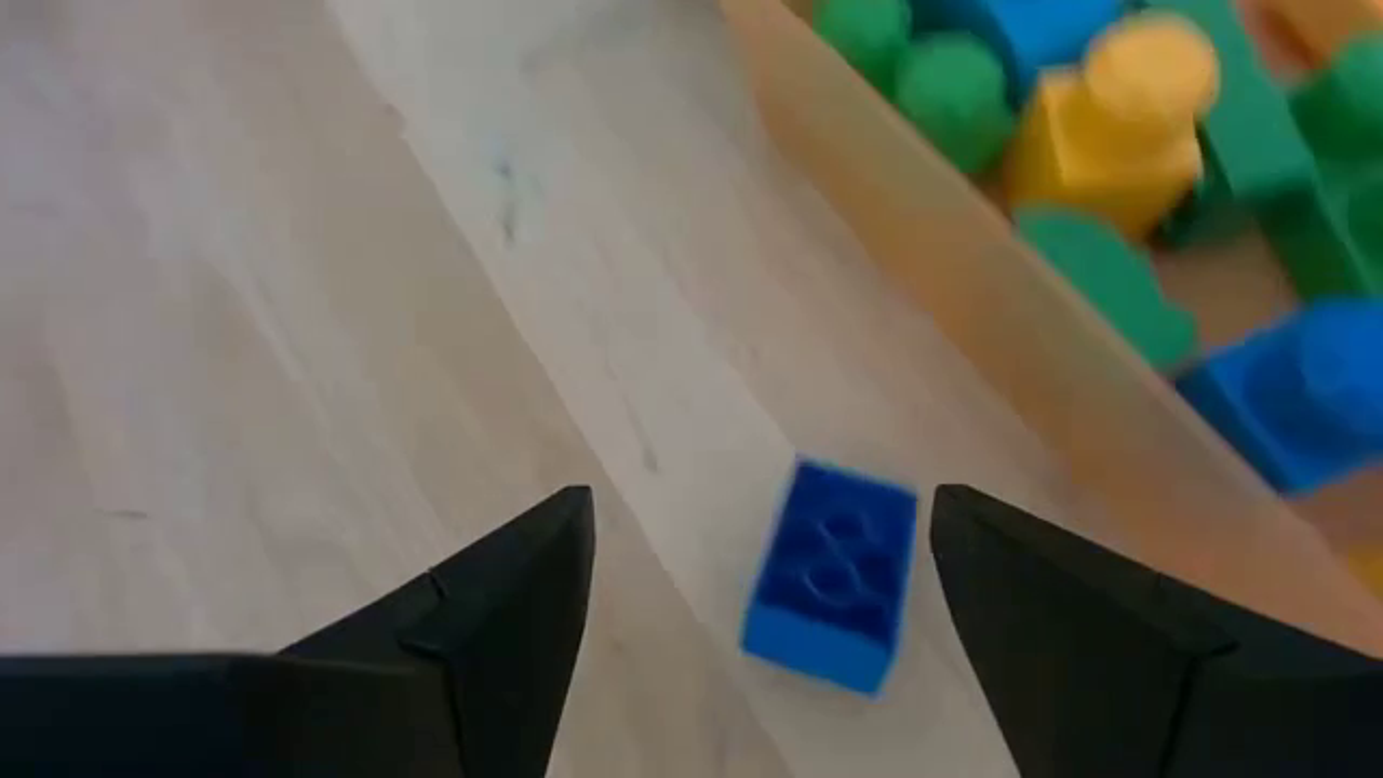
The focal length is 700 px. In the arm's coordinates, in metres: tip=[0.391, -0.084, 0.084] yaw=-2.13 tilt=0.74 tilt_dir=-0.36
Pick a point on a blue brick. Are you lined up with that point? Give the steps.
Blue brick: pixel (824, 616)
Going straight down, the gripper lands at: (782, 554)
Gap right in the image ≈ 0.009 m
Gap up in the image ≈ -0.014 m
Image right, in the arm's axes = (cos(yaw), sin(yaw)) = (cos(-2.13), sin(-2.13)) = (-0.531, -0.848)
Image up, in the arm's axes = (-sin(yaw), cos(yaw)) = (0.848, -0.531)
Move = gap right × image right + gap up × image up = 0.009 × (-0.531, -0.848) + (-0.014) × (0.848, -0.531) = (-0.017, 0.000) m
Goal = tip + move = (0.391, -0.084) + (-0.017, 0.000) = (0.374, -0.084) m
Length of the move = √((-0.017)² + 0.000²) = 0.017 m
Lined up (within 0.02 m)? 0.017 < 0.02, so yes
